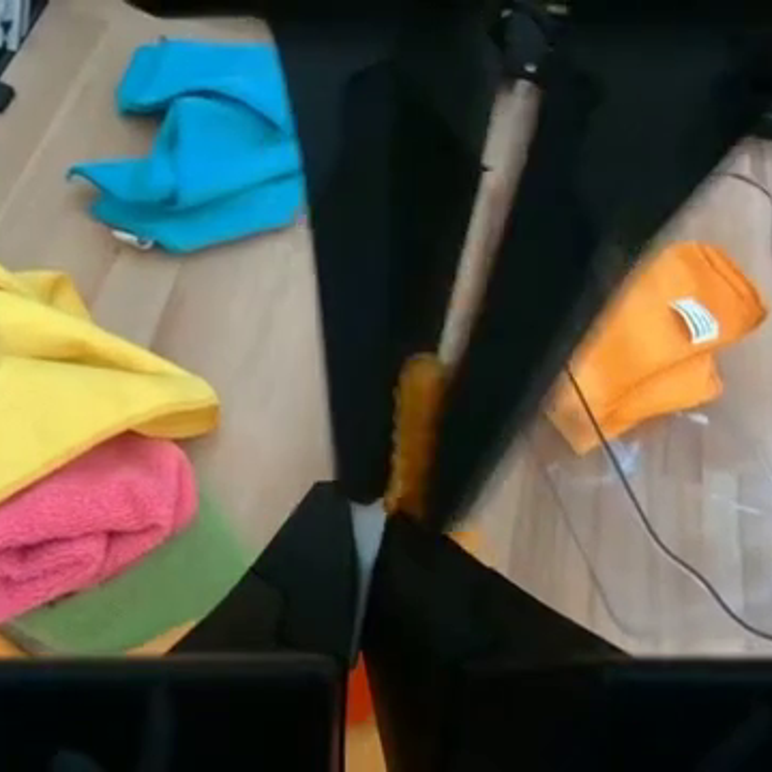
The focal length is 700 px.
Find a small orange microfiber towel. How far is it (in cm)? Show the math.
Pixel: (687, 309)
Endpoints: (590, 449), (732, 260)
Apparent span = sqrt((732 - 590)^2 + (449 - 260)^2) = 236 px
Actual span ≈ 15.8 cm
Distance from the camera = focal length * actual span / apparent span = 700 * 15.8 / 236 = 46.9 cm
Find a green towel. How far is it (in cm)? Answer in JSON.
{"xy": [166, 590], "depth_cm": 36.2}
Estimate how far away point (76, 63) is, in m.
0.565
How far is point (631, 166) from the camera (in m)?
0.071
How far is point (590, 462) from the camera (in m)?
0.445
